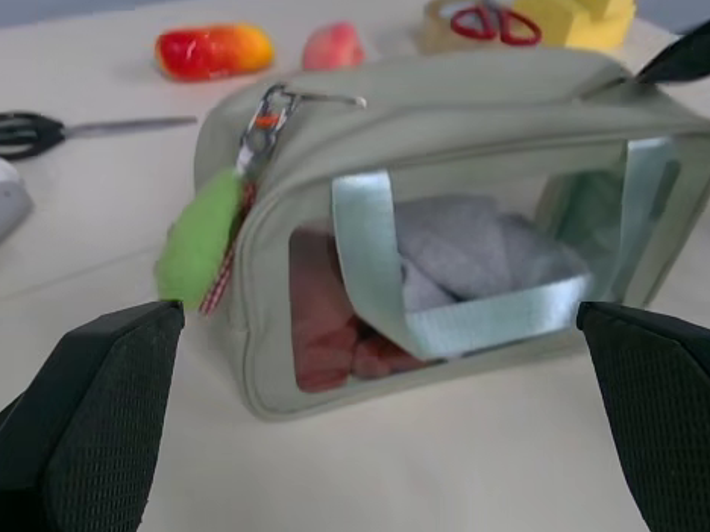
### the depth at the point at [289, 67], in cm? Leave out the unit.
57.8

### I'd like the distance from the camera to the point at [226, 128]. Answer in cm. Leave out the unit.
25.4

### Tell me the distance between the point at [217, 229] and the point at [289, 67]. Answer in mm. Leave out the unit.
403

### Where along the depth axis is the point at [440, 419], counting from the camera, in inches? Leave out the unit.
12.7

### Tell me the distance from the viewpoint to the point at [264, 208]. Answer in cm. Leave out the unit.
22.2

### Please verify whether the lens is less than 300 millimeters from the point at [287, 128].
yes

